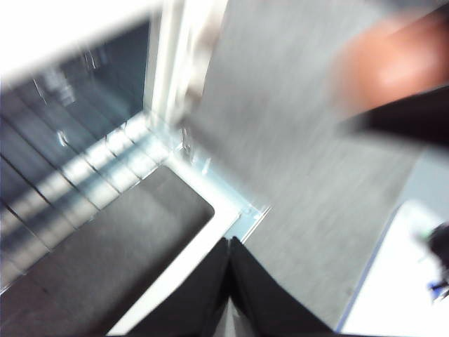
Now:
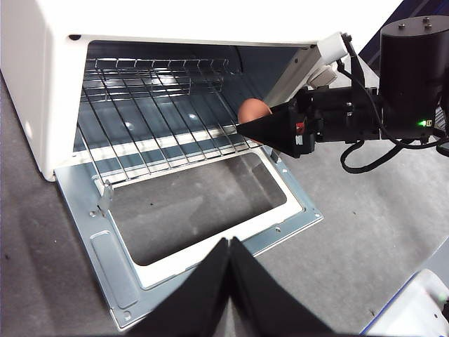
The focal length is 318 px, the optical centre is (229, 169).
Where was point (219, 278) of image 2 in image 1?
on the gripper
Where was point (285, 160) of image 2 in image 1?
[212, 142]
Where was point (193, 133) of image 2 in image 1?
[66, 175]
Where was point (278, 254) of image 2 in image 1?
hidden
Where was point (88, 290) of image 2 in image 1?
out of view
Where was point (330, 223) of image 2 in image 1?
[282, 201]
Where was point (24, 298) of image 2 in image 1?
out of view
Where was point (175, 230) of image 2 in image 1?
[84, 311]
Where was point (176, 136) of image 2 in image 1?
[40, 193]
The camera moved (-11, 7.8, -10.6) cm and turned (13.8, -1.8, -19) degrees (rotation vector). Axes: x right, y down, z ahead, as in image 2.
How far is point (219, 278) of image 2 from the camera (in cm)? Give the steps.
In image 1: it moves with the camera, so can't triangulate
Depth by eye ~ 9.0 cm
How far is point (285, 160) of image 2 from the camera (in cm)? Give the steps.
In image 1: (212, 142)
Lens distortion: small
Corrected for the turn = (212, 142) rotated by (-13.8, 1.8, 19) degrees = (219, 215)
Disparity in x = 219 - 285 = -66 px
Pixels from centre = 219 - 229 = -10 px
Depth = (focal length * move right - pixels from centre * move ahead) / disparity = (318 * (-11) - (-10) * (-10.6)) / (-66) = (-3498 - 106) / (-66) = -3604 / (-66) = 54.6 cm
